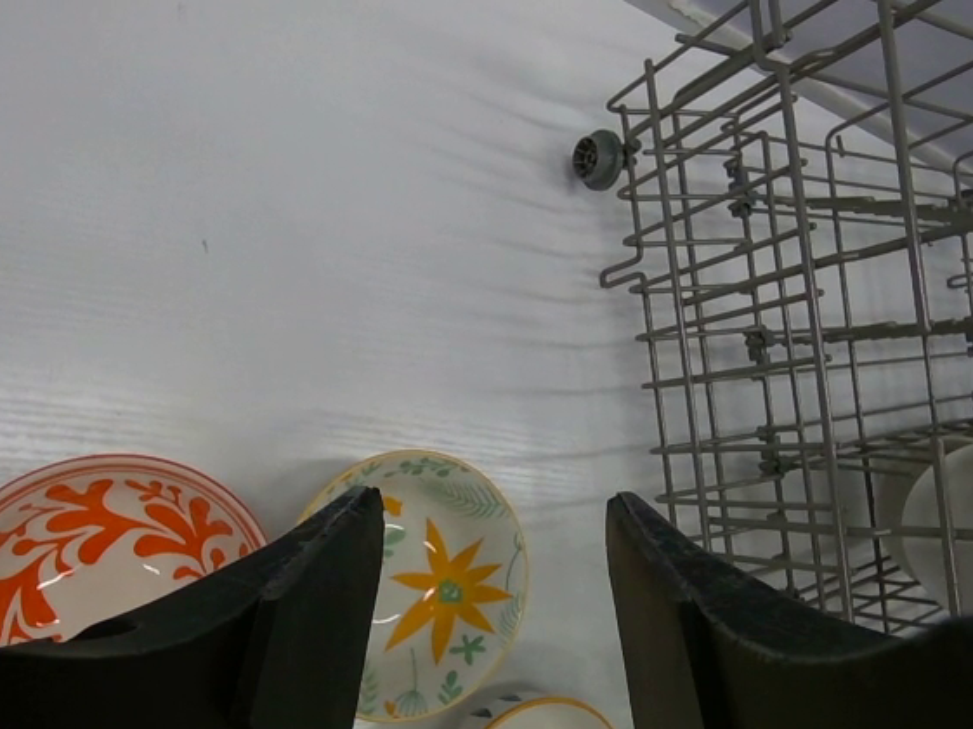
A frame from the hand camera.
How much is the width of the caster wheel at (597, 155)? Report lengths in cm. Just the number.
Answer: 3.2
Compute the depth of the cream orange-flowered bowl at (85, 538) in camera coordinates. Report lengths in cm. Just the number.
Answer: 27.3
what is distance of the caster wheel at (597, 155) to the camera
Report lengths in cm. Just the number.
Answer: 41.3
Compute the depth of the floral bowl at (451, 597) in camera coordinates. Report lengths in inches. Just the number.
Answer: 14.0
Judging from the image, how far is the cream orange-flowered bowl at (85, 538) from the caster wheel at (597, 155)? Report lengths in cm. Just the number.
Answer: 33.8
